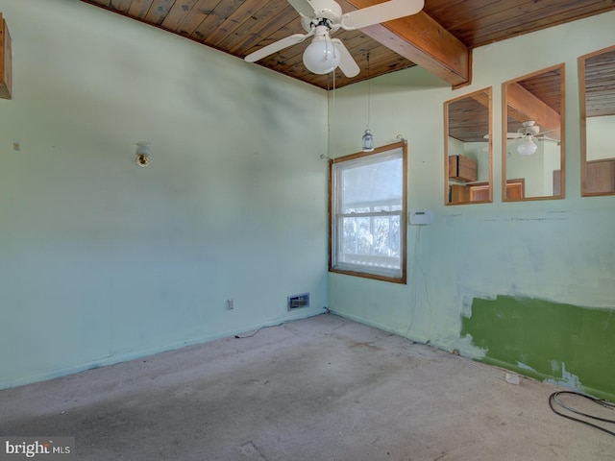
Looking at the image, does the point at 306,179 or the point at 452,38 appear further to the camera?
the point at 306,179

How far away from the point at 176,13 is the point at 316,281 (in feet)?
10.5

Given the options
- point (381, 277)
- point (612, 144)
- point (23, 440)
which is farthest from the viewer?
point (381, 277)

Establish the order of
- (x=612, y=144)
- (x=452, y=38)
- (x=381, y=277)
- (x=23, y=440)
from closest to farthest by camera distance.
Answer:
(x=23, y=440) → (x=612, y=144) → (x=452, y=38) → (x=381, y=277)

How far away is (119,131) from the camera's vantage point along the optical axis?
273 cm

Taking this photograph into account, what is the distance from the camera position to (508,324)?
2645 millimetres

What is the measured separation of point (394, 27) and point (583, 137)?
1.57 metres

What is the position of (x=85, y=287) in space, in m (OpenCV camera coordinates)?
(-1.83, 0.47, 2.59)

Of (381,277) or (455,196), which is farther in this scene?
(381,277)

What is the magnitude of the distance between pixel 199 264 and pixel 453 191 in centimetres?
260

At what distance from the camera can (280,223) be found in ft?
12.5

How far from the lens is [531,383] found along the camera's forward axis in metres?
2.44

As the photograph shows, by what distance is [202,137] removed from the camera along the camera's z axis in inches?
125

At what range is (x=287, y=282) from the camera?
153 inches

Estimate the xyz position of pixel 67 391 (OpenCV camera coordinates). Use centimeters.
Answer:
(-176, 118, 230)

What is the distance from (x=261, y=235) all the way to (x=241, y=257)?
35cm

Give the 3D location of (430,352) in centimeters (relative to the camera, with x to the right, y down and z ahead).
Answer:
(118, 117, 302)

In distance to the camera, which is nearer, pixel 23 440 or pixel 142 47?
pixel 23 440

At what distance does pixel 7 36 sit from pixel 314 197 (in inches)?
121

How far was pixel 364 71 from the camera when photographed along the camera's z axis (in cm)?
362

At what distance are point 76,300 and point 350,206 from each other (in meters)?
3.02

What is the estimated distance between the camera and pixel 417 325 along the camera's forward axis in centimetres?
329

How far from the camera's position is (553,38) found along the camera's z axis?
7.93ft
